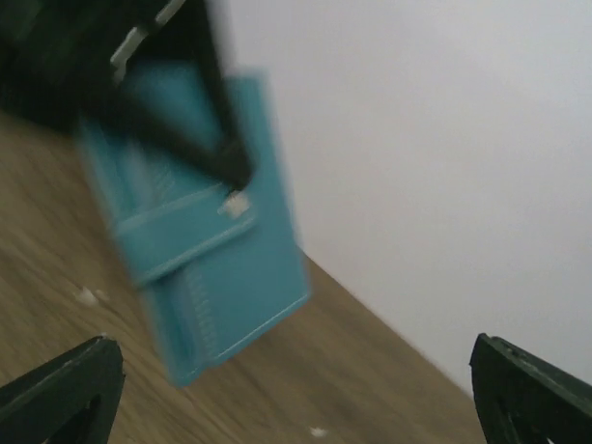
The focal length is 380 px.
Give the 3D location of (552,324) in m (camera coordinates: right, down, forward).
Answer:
(0.369, 0.148, 0.540)

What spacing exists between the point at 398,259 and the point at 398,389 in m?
0.20

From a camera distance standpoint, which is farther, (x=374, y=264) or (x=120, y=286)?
(x=374, y=264)

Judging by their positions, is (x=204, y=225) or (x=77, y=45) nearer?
(x=77, y=45)

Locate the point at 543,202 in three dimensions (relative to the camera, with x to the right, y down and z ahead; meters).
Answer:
(0.334, -0.027, 0.509)

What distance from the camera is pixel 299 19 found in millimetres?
594

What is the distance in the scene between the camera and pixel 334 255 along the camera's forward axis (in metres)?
0.67

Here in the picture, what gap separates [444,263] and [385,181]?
0.16 m

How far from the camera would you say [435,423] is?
497mm

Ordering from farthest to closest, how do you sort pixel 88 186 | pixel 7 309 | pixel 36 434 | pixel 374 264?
pixel 374 264, pixel 88 186, pixel 7 309, pixel 36 434

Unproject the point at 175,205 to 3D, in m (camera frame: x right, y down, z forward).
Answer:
(-0.045, -0.006, 0.139)

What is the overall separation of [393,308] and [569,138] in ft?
1.15

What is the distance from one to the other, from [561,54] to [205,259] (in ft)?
1.72

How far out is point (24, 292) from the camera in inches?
13.02

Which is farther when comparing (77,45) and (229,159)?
(229,159)

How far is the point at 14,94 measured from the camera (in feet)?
0.36

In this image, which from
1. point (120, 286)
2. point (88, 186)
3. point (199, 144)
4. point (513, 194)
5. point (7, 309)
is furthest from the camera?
point (513, 194)

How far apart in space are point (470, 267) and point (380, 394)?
235 millimetres

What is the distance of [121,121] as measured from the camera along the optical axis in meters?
0.12

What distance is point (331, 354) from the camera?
0.49 m

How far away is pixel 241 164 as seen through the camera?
14.6 cm

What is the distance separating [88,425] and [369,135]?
564 millimetres

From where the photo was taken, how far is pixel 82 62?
0.10m
